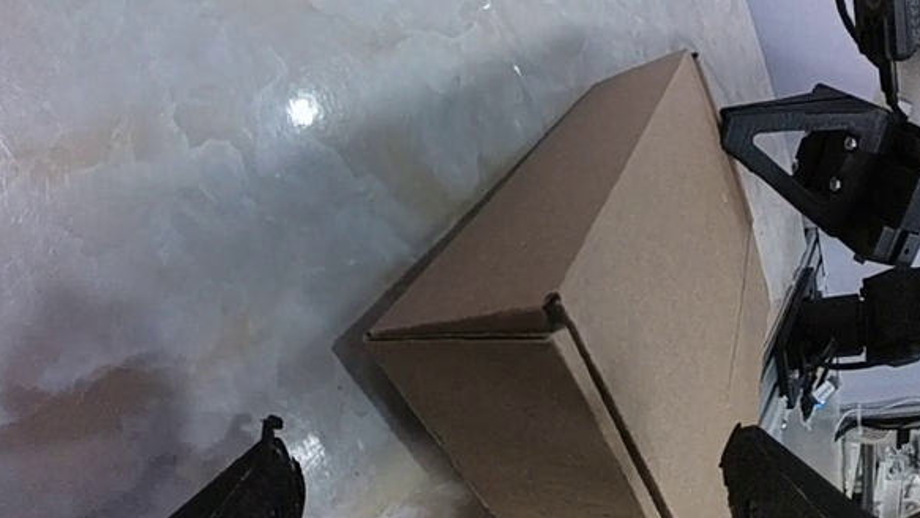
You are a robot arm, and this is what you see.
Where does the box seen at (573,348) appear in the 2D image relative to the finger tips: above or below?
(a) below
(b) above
b
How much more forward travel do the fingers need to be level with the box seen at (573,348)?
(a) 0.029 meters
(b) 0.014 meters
b
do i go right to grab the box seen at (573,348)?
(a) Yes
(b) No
a
